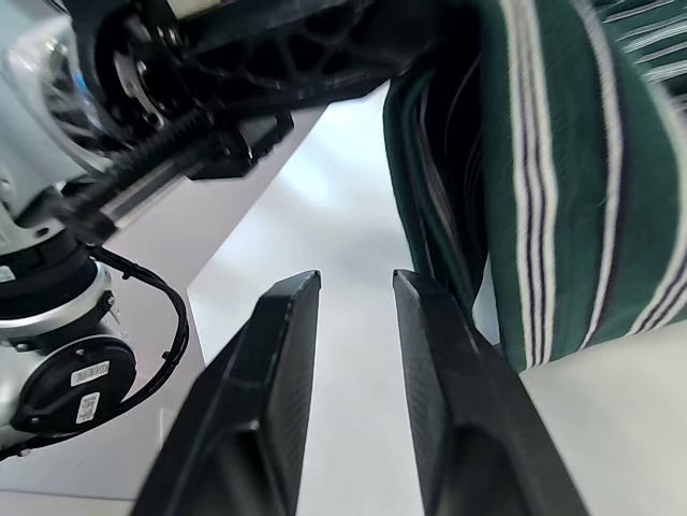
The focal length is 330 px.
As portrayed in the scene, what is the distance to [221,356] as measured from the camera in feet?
0.202

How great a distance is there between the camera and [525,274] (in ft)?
0.323

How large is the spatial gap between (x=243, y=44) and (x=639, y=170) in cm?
10.3

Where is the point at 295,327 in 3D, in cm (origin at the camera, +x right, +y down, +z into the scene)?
(-1.1, 1.2, 6.9)

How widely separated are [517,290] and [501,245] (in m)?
0.018

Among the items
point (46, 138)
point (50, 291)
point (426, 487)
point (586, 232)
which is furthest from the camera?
point (50, 291)

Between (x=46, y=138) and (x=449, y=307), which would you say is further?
(x=46, y=138)

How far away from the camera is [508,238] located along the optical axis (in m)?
0.093

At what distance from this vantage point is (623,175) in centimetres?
8.3

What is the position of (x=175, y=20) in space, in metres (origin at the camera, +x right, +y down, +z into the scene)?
(-0.042, -0.061, 0.079)

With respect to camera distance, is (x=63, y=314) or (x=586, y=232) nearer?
(x=586, y=232)

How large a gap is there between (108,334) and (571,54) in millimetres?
267

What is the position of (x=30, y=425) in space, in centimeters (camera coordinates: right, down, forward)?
(-19.7, 9.5, 19.9)

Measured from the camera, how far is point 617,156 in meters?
0.081

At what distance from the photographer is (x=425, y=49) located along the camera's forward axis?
0.076 meters

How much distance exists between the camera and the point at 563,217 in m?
0.089

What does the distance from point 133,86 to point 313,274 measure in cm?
7.4

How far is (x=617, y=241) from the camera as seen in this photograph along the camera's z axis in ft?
0.306

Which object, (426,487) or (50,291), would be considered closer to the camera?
(426,487)

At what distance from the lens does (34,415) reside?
0.197 metres

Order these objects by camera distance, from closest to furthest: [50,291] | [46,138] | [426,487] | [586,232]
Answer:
[426,487]
[586,232]
[46,138]
[50,291]
